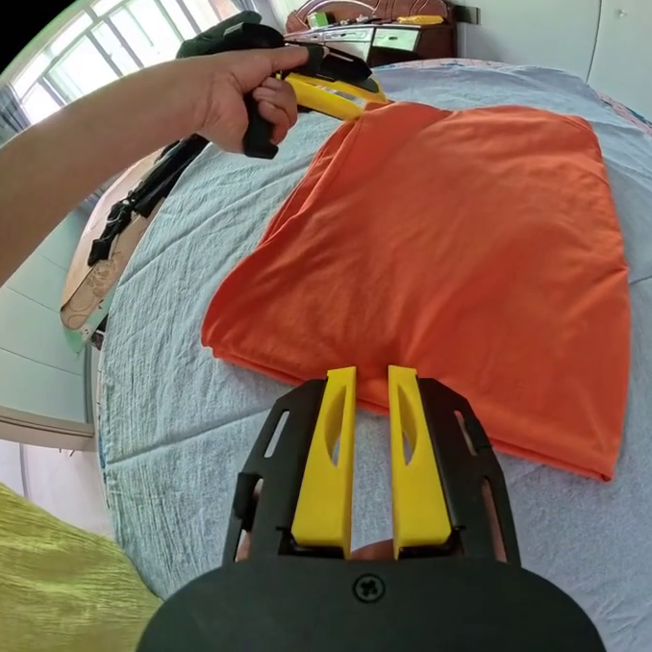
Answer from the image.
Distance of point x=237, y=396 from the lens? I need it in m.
0.182
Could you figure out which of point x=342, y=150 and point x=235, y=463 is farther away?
point x=342, y=150
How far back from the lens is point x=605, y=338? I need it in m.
0.105
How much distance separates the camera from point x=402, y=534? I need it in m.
0.049
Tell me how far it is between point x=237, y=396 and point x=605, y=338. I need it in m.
0.246
